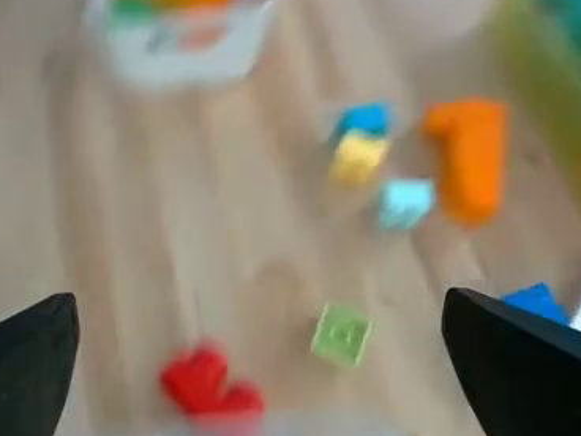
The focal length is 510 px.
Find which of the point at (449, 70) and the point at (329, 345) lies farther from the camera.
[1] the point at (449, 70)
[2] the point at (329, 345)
1
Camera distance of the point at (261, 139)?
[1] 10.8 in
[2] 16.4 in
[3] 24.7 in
2
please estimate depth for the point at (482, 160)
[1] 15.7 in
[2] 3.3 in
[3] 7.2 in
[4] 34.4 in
1
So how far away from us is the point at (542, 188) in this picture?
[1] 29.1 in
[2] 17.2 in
2
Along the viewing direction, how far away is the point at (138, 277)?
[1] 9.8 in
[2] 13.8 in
2
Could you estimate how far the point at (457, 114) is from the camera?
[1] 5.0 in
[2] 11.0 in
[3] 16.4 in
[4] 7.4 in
3
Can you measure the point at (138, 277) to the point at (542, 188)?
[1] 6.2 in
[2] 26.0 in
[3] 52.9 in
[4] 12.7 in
4
